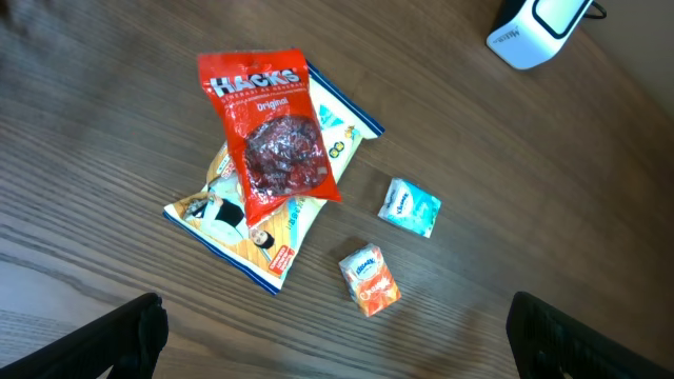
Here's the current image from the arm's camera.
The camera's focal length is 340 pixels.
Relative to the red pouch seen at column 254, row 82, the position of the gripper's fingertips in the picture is lower.
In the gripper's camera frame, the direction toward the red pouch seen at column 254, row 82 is up.
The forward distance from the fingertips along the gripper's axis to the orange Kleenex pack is 239 mm.
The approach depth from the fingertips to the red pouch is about 259 mm.
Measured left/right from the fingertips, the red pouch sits 78 mm left.
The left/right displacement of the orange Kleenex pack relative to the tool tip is 42 mm right.
